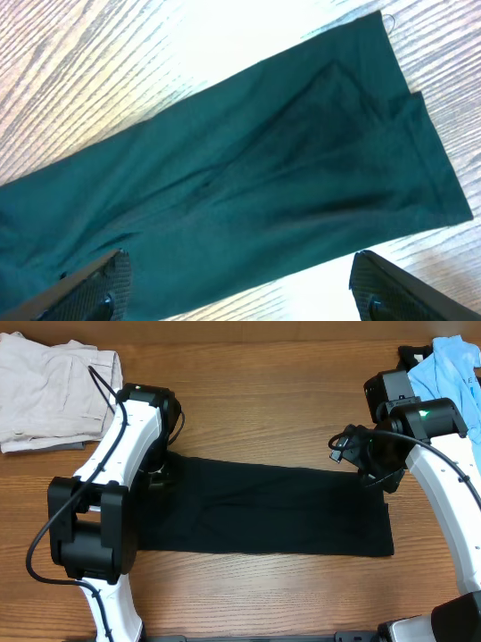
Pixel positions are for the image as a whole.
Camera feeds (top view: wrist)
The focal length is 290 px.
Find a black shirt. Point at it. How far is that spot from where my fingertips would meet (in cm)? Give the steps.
Where the fingertips would meet: at (239, 265), depth ≈ 9.5 cm
Black shirt: at (252, 178), depth ≈ 27.8 cm
Forward = object depth − fingertip depth = 27.8 − 9.5 = 18.3 cm
Right of the fingertips ≈ 1.2 cm
Down from the fingertips ≈ -1.6 cm
Total distance = √(forward² + right² + down²) = √(18.3² + 1.2² + (-1.6)²) = 18.4 cm
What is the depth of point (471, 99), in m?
0.227
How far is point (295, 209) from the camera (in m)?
0.279
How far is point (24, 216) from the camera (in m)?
0.337
